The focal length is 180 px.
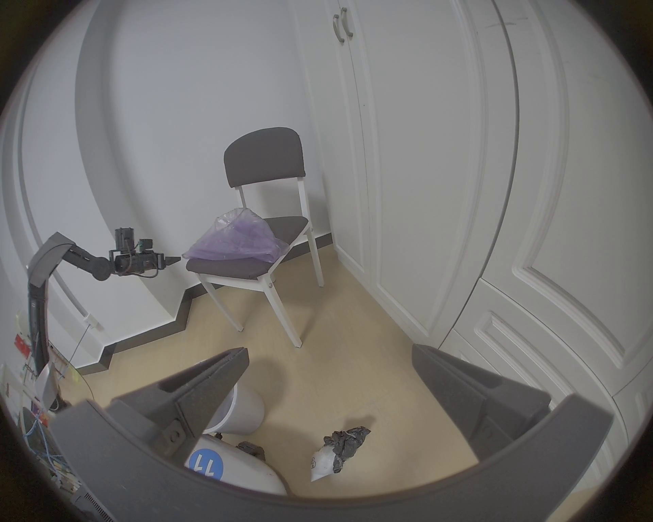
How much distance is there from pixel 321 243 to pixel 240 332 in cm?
80.4

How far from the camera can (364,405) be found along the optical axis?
1.583 ft

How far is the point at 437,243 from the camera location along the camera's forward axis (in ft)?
1.204

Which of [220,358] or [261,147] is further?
[261,147]

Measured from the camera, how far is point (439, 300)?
1.369ft

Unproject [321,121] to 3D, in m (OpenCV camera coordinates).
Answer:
(-0.022, -0.586, 0.612)

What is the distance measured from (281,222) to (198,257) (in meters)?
0.347

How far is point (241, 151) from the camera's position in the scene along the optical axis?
609 mm

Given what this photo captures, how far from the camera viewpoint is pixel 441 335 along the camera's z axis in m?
0.444

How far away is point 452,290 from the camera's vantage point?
36.3 cm

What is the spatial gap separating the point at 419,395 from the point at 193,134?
4.940 ft

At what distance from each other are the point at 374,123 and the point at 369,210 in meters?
0.278

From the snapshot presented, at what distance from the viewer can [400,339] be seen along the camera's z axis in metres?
0.657

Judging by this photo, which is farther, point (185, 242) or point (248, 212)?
point (185, 242)

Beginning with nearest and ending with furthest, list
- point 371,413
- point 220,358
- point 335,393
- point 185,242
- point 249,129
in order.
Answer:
point 220,358
point 371,413
point 335,393
point 249,129
point 185,242

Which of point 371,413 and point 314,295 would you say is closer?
point 371,413

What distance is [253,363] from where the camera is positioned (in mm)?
661

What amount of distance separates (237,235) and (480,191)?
0.633 meters

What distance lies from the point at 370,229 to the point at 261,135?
1.823 ft

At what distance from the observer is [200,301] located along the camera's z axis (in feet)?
3.359

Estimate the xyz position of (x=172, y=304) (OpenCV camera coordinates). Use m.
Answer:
(-0.916, 0.251, 0.814)

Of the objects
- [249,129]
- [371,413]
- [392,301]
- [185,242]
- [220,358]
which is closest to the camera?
[220,358]

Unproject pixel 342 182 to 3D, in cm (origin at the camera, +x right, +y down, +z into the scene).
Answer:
(6.6, -32.3, 67.9)
